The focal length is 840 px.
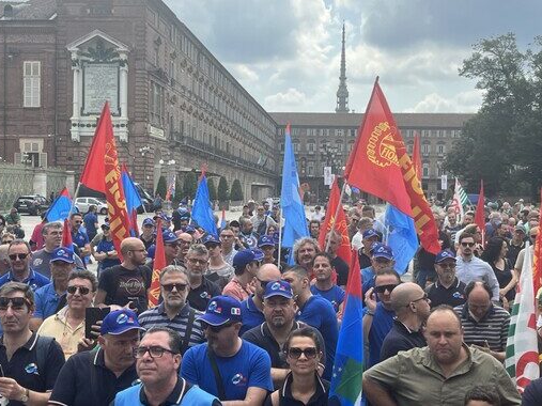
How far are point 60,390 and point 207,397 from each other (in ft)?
3.45

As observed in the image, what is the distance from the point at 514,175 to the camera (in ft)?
238

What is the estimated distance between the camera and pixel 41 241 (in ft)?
40.1

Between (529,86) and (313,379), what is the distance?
233ft

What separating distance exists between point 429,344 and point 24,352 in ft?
7.75

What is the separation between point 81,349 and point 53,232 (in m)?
4.23

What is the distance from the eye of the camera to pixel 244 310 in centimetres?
634

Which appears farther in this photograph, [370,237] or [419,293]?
[370,237]

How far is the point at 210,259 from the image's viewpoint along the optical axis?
9.43m

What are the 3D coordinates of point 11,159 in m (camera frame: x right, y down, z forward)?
(-16.86, -2.81, 55.25)

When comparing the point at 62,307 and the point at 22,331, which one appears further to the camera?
the point at 62,307

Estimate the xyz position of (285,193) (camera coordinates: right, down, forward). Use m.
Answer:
(0.20, -0.12, 11.19)

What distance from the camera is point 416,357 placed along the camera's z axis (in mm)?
4494

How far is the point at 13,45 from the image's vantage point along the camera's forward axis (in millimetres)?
54676

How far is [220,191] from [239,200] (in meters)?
11.1

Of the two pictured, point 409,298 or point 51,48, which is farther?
point 51,48

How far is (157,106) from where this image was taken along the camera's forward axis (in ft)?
183

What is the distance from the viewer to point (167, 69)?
191 feet

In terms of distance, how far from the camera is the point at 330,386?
4.84m

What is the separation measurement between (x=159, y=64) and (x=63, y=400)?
173 feet

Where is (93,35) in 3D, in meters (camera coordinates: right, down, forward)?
(-10.77, -10.16, 51.56)

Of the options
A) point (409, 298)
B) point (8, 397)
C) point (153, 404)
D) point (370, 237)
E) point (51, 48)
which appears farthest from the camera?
point (51, 48)

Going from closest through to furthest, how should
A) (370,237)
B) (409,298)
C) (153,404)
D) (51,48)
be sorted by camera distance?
(153,404) → (409,298) → (370,237) → (51,48)
